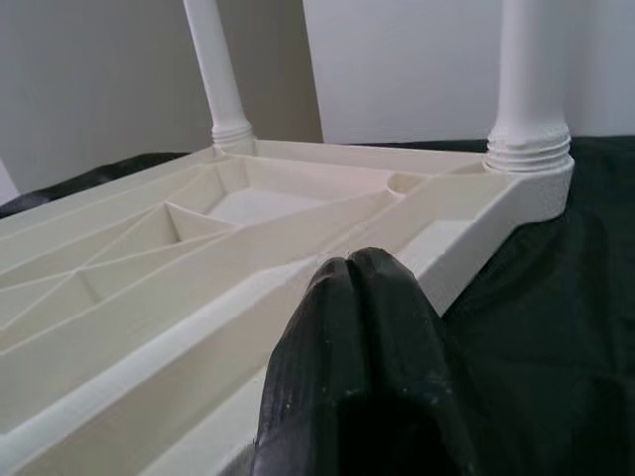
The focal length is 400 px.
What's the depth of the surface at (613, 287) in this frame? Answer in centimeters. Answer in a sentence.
The surface at (613, 287) appears at a camera distance of 19.9 cm.
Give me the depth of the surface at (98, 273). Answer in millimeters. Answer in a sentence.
Seen from the camera, the surface at (98, 273) lies at a depth of 202 mm.
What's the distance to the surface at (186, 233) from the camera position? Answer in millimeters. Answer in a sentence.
Relative to the camera, the surface at (186, 233) sits at a depth of 290 mm.
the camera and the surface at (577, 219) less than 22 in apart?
Yes
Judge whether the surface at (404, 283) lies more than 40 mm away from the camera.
Yes
